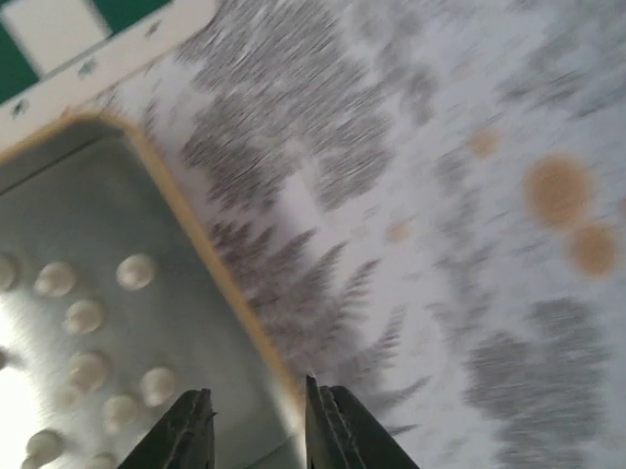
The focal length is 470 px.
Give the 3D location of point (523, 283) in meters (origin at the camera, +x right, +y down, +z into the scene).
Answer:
(0.116, 0.028, 0.276)

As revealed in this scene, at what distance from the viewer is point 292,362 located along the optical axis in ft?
0.811

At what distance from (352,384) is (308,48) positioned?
0.583 ft

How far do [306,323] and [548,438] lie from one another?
16.1cm

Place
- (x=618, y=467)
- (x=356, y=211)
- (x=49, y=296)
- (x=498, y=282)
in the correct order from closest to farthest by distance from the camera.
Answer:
1. (x=49, y=296)
2. (x=356, y=211)
3. (x=498, y=282)
4. (x=618, y=467)

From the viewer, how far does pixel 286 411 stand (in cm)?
24.7

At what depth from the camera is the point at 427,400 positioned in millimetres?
266

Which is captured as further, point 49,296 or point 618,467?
point 618,467

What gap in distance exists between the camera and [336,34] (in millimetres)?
245

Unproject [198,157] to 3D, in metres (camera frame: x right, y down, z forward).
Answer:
(-0.058, -0.038, 0.232)

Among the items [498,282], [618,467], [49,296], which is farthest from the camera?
[618,467]

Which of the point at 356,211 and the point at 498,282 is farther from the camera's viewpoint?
the point at 498,282

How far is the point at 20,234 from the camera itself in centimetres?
21.0

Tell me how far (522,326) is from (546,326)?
15 millimetres

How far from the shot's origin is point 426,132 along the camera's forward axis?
0.258 m

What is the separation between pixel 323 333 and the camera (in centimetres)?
25.1

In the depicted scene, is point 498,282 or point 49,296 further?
point 498,282

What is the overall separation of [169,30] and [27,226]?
0.385ft

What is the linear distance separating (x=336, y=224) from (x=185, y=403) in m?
0.175

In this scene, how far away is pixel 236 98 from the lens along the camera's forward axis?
9.24 inches

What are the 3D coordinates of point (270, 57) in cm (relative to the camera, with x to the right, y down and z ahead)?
(-2.2, -8.9, 23.8)

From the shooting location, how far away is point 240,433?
241 mm

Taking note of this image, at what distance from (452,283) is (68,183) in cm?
20.7
